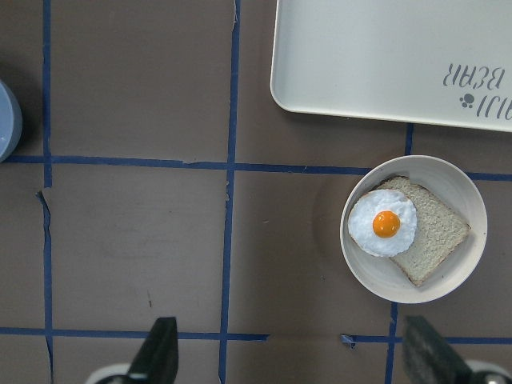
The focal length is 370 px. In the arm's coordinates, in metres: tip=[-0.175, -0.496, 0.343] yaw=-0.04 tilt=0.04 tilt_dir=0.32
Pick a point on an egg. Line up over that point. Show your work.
Egg: at (382, 220)
Going straight down, the gripper lands at: (257, 212)
Offset right in the picture ~ 0.161 m
Offset up in the picture ~ -0.008 m
Picture right, in the arm's axes = (cos(yaw), sin(yaw)) = (cos(-0.04), sin(-0.04)) = (0.999, -0.040)
Picture up, in the arm's axes = (-sin(yaw), cos(yaw)) = (0.040, 0.999)
Move = offset right * picture right + offset up * picture up = 0.161 * (0.999, -0.040) + (-0.008) * (0.040, 0.999) = (0.161, -0.014) m
Target = tip + move = (-0.175, -0.496) + (0.161, -0.014) = (-0.014, -0.510) m
Distance to move = sqrt(0.161**2 + (-0.014)**2) = 0.162 m
Lined up before moving (within 0.02 m)? 0.162 >= 0.02, so no
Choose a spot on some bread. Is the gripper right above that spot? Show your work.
Bread: at (442, 230)
Going straight down, the gripper lands at: (257, 212)
Offset right in the picture ~ 0.248 m
Offset up in the picture ~ -0.024 m
Picture right, in the arm's axes = (cos(yaw), sin(yaw)) = (cos(-0.04), sin(-0.04)) = (0.999, -0.040)
Picture up, in the arm's axes = (-sin(yaw), cos(yaw)) = (0.040, 0.999)
Move = offset right * picture right + offset up * picture up = 0.248 * (0.999, -0.040) + (-0.024) * (0.040, 0.999) = (0.247, -0.034) m
Target = tip + move = (-0.175, -0.496) + (0.247, -0.034) = (0.072, -0.530) m
Distance to move = sqrt(0.247**2 + (-0.034)**2) = 0.249 m
Lined up (within 0.02 m)? 0.249 >= 0.02, so no
